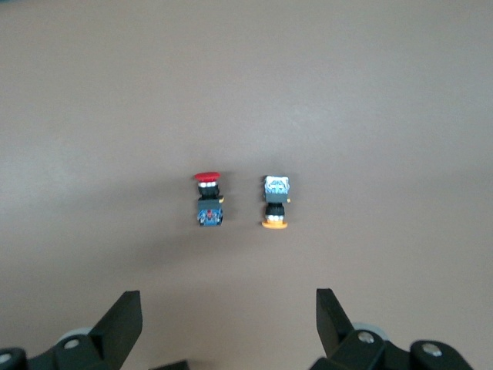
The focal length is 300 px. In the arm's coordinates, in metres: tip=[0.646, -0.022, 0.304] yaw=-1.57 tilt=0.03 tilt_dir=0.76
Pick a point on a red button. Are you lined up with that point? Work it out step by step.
Red button: at (206, 202)
Where the gripper would land: (243, 205)
Error right in the image ≈ -0.052 m
Error up in the image ≈ 0.010 m
Image right, in the arm's axes = (cos(yaw), sin(yaw)) = (cos(-1.57), sin(-1.57)) = (0.001, -1.000)
Image up, in the arm's axes = (-sin(yaw), cos(yaw)) = (1.000, 0.001)
Move = error right · image right + error up · image up = -0.052 · (0.001, -1.000) + 0.010 · (1.000, 0.001) = (0.010, 0.052) m
Goal = tip + move = (0.646, -0.022) + (0.010, 0.052) = (0.656, 0.030) m
Length of the move = √(0.010² + 0.052²) = 0.053 m
Lined up (within 0.02 m)? 0.053 ≥ 0.02, so no
